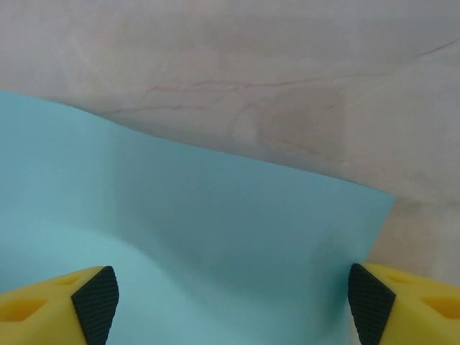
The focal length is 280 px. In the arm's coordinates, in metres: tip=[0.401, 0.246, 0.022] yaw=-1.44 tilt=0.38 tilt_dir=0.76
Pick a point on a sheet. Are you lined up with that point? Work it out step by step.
Sheet: at (215, 244)
Going straight down, the gripper lands at: (236, 266)
Gap right in the picture ≈ -0.008 m
Gap up in the picture ≈ 0.008 m
Picture right, in the arm's axes = (cos(yaw), sin(yaw)) = (cos(-1.44), sin(-1.44)) = (0.130, -0.991)
Picture up, in the arm's axes = (-sin(yaw), cos(yaw)) = (0.991, 0.130)
Move = gap right × picture right + gap up × picture up = -0.008 × (0.130, -0.991) + 0.008 × (0.991, 0.130) = (0.007, 0.009) m
Target = tip + move = (0.401, 0.246) + (0.007, 0.009) = (0.408, 0.255) m
Distance to move = √(0.007² + 0.009²) = 0.011 m
Lined up (within 0.02 m)? 0.011 < 0.02, so yes
